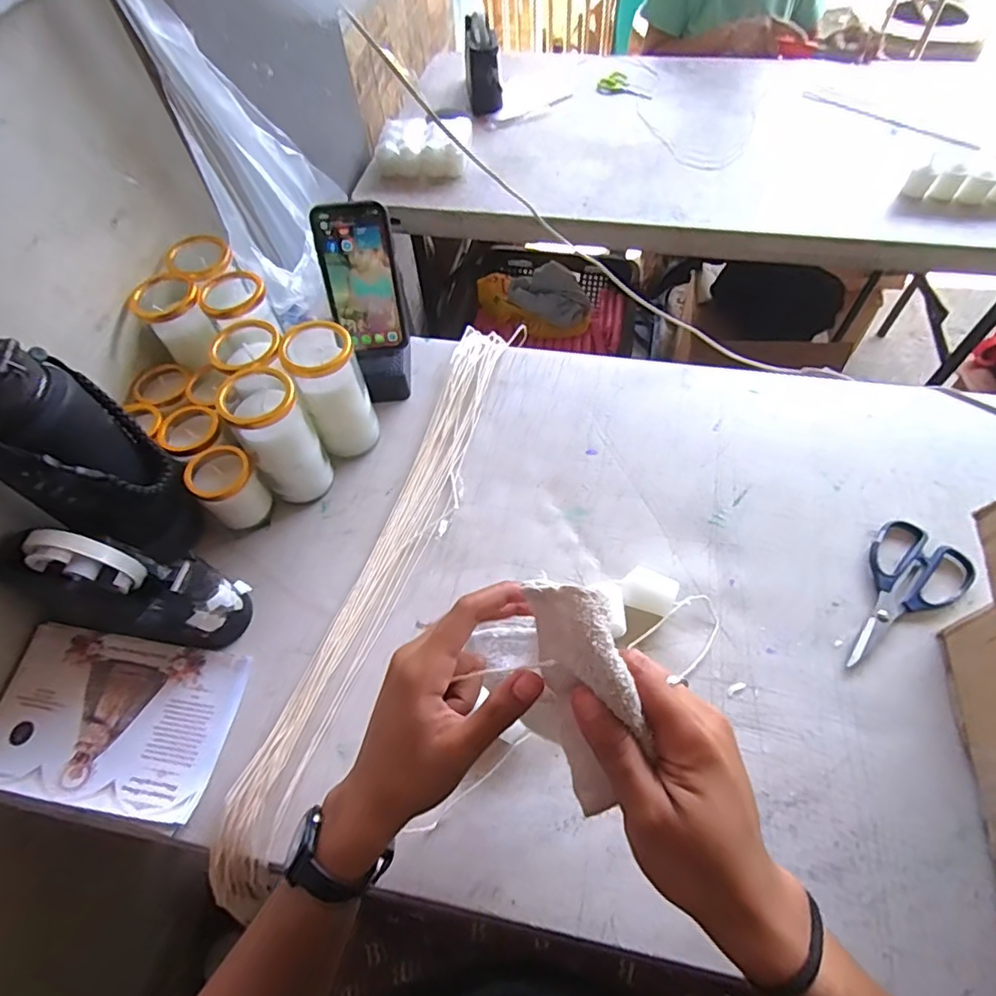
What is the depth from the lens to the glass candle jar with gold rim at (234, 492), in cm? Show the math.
Edge pixels: (205, 449), (253, 529)
Physical size across the line of sight ≈ 9.5 cm
Size in pixels = sqrt((253 - 205)^2 + (529 - 449)^2) = 93 px
Focal length ≈ 560 px
Depth = focal length * physical size / size in pixels = 560 * 9.5 / 93 = 57.2 cm
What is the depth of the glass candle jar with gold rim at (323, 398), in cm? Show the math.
Edge pixels: (307, 321), (352, 458)
Physical size across the line of sight ≈ 15.3 cm
Size in pixels = sqrt((352 - 307)^2 + (458 - 321)^2) = 144 px
Depth = focal length * physical size / size in pixels = 560 * 15.3 / 144 = 59.5 cm
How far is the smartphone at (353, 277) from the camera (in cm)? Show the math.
Edge pixels: (346, 202), (374, 351)
Physical size across the line of sight ≈ 16.2 cm
Size in pixels = sqrt((374 - 346)^2 + (351 - 202)^2) = 152 px
Depth = focal length * physical size / size in pixels = 560 * 16.2 / 152 = 59.7 cm
